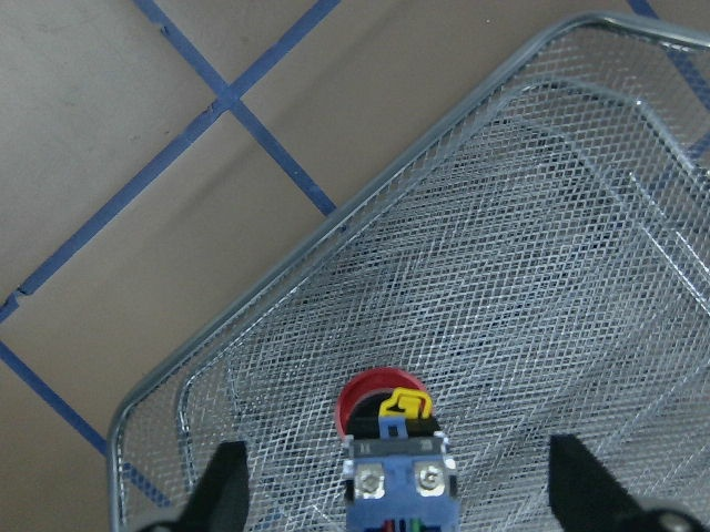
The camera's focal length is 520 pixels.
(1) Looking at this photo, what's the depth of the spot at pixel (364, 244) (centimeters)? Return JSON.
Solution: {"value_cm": 34.2}
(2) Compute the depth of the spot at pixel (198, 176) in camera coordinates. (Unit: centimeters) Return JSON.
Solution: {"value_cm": 34.6}
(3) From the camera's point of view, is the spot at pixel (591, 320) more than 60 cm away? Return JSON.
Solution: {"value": false}
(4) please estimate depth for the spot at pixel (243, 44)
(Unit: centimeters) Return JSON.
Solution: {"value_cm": 33.2}
